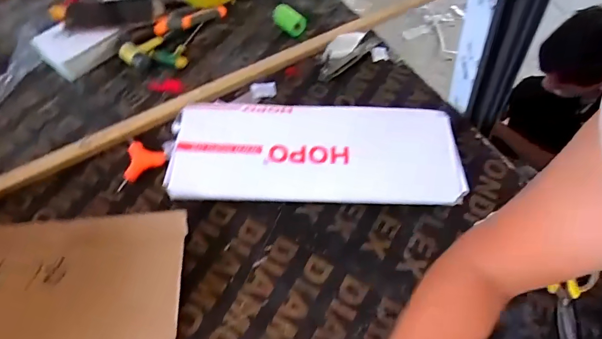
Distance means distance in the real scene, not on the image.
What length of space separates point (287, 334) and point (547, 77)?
97.9cm

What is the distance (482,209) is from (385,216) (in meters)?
0.147

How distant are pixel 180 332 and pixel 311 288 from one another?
0.551 ft

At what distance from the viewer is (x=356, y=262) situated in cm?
50.5

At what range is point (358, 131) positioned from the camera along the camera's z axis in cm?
55.3

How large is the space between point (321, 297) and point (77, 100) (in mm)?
561

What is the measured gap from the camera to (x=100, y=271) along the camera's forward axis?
1.619 feet

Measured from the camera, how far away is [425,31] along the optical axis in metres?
2.058

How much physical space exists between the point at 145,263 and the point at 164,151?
17.9cm

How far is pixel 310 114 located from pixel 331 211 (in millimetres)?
152

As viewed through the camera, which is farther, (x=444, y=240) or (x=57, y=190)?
(x=57, y=190)

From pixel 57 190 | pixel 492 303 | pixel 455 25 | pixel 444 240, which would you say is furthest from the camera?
pixel 455 25

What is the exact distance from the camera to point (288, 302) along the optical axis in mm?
476

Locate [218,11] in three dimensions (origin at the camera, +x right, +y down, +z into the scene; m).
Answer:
(-0.164, -0.316, 0.749)

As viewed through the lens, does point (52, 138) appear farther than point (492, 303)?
Yes

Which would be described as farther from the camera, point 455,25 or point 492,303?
point 455,25

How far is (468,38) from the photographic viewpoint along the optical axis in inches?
20.27

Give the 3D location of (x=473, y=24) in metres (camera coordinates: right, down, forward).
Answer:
(0.224, -0.188, 0.485)

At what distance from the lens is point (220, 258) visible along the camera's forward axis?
50.4cm

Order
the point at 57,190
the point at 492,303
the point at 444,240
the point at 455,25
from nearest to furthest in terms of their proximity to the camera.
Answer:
the point at 492,303, the point at 444,240, the point at 57,190, the point at 455,25

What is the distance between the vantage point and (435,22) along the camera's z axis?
2.065 meters

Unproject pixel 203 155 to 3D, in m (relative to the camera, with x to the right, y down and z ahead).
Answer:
(-0.138, -0.020, 0.531)

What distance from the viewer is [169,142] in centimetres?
59.2
